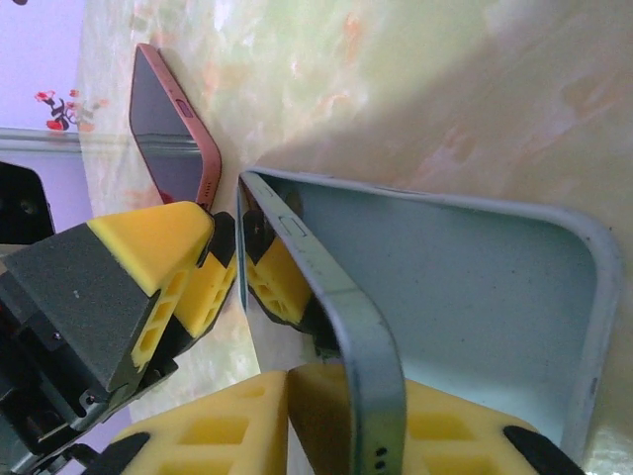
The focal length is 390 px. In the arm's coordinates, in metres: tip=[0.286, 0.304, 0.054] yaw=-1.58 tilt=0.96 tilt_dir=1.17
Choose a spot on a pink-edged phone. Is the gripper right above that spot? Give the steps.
Pink-edged phone: pixel (176, 145)
Spot straight below the gripper: (427, 348)
Error right in the image ≈ -0.181 m
Error up in the image ≈ 0.079 m
Image right, in the arm's axes = (cos(yaw), sin(yaw)) = (cos(-1.58), sin(-1.58)) = (-0.009, -1.000)
Image up, in the arm's axes = (-sin(yaw), cos(yaw)) = (1.000, -0.009)
Move = error right × image right + error up × image up = -0.181 × (-0.009, -1.000) + 0.079 × (1.000, -0.009) = (0.081, 0.180) m
Goal = tip + move = (0.286, 0.304) + (0.081, 0.180) = (0.367, 0.484) m
Length of the move = √(0.081² + 0.180²) = 0.197 m
Lined up (within 0.02 m)? 0.197 ≥ 0.02, so no
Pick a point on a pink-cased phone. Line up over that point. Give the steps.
Pink-cased phone: pixel (210, 152)
Spot straight below the gripper: (427, 348)
Error right in the image ≈ -0.140 m
Error up in the image ≈ 0.072 m
Image right, in the arm's axes = (cos(yaw), sin(yaw)) = (cos(-1.58), sin(-1.58)) = (-0.009, -1.000)
Image up, in the arm's axes = (-sin(yaw), cos(yaw)) = (1.000, -0.009)
Move = error right × image right + error up × image up = -0.140 × (-0.009, -1.000) + 0.072 × (1.000, -0.009) = (0.073, 0.139) m
Goal = tip + move = (0.286, 0.304) + (0.073, 0.139) = (0.359, 0.443) m
Length of the move = √(0.073² + 0.139²) = 0.157 m
Lined up before moving (within 0.02 m)? 0.157 ≥ 0.02, so no
